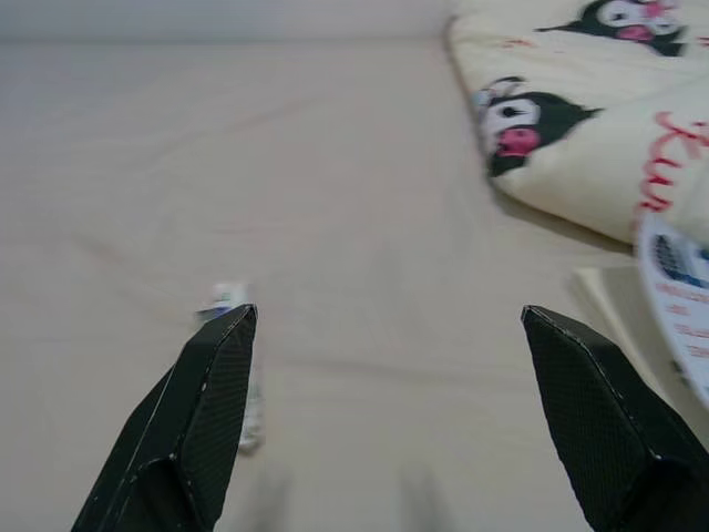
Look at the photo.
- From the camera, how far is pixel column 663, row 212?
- 35.7 centimeters
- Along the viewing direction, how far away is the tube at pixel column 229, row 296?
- 35.8 centimeters
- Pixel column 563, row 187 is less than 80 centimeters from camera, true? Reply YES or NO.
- YES
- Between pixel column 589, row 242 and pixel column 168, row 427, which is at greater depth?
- Pixel column 589, row 242
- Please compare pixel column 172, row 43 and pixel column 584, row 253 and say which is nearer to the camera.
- Pixel column 584, row 253
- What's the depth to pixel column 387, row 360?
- 31.7 centimeters
